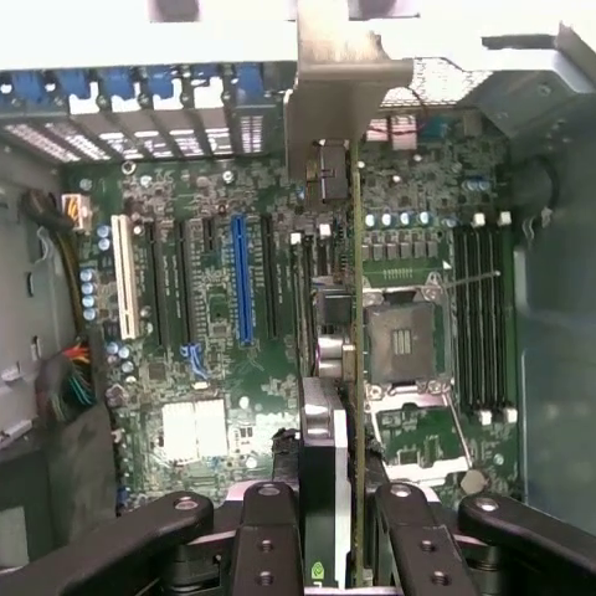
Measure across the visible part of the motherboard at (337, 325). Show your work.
True span ≈ 30.3 cm
Opposite edges: (104, 355), (510, 303)
Apparent span = √((510 - 104)² + (355 - 303)²) = 409 px
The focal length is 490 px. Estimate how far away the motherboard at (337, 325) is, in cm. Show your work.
Depth = focal length × true span / apparent span = 490 × 30.3 / 409 = 36.3 cm
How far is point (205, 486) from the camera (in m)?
0.361
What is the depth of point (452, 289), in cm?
36.9
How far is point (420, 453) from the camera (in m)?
0.376
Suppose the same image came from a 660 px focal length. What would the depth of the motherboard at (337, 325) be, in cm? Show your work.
Depth = focal length × true span / apparent span = 660 × 30.3 / 409 = 48.9 cm
